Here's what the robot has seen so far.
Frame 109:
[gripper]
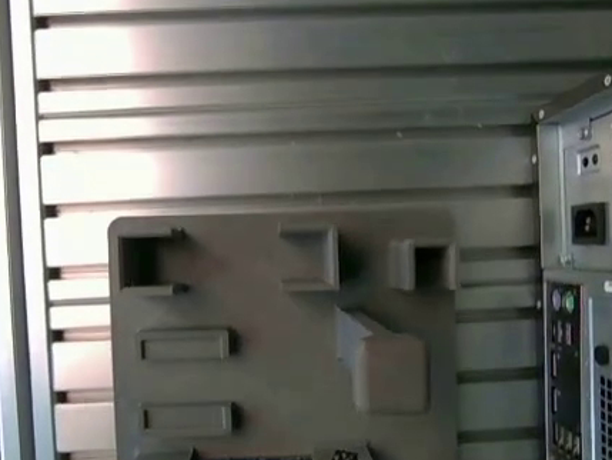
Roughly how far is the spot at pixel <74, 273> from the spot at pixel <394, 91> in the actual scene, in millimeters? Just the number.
233
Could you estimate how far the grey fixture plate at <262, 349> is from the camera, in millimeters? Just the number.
349
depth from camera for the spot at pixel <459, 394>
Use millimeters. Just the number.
363
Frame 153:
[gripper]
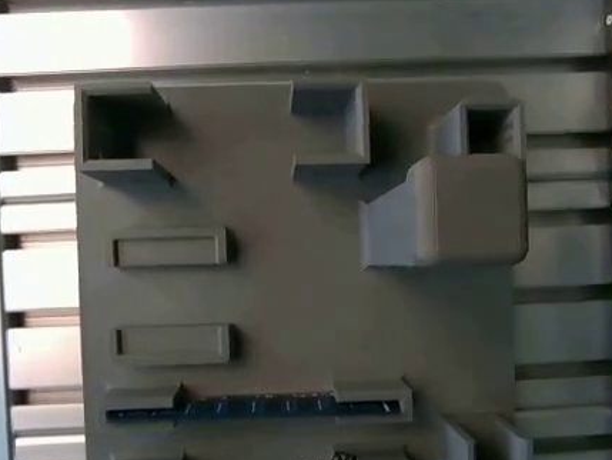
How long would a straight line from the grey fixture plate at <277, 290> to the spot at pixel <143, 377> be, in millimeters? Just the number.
78
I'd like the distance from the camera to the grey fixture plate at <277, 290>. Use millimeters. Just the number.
278
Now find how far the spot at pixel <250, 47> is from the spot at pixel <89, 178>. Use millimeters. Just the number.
103
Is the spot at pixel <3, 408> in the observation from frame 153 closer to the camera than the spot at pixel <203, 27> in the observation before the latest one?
Yes.
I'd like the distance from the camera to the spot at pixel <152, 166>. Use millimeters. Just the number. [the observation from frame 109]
356
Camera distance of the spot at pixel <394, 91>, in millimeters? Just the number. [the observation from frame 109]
367
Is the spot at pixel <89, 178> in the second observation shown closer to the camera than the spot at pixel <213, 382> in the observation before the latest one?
Yes.
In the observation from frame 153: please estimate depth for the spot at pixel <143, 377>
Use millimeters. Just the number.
271
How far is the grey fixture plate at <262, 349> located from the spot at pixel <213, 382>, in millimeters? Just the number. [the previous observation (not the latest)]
37
